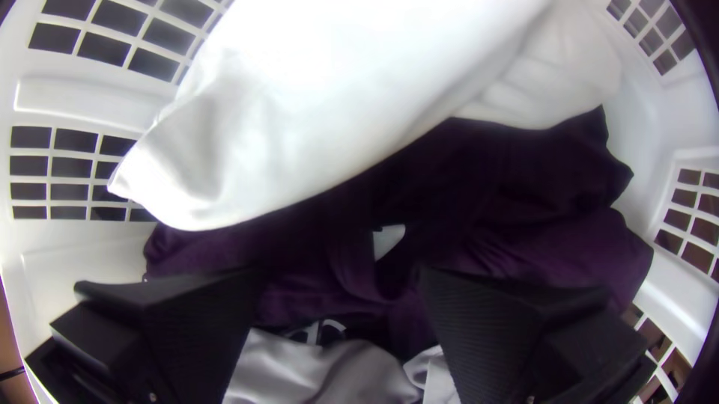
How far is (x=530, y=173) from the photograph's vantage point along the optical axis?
107mm

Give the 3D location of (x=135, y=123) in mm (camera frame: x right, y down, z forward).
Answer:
(-133, -54, 122)

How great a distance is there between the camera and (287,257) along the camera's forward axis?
118mm

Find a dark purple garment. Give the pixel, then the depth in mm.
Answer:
[525, 187], 110 mm

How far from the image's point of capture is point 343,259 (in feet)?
0.371

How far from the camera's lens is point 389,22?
8.0cm

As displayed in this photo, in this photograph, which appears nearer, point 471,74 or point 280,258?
point 471,74

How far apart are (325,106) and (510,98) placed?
0.271ft

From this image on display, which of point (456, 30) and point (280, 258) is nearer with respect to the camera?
point (456, 30)

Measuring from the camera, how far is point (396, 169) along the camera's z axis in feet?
0.369

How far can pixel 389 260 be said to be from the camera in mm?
128

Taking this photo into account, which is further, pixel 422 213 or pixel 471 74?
pixel 422 213

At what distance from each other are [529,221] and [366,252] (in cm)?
9.1

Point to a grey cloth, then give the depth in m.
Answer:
(315,374), 0.112 m

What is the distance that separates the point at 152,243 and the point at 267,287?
0.305ft

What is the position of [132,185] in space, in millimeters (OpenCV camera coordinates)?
(-100, -11, 94)

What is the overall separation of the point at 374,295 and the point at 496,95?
0.107 m

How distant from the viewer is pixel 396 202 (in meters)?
0.117

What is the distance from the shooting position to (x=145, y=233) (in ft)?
0.580

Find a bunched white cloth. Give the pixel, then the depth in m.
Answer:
(338, 97), 0.092 m
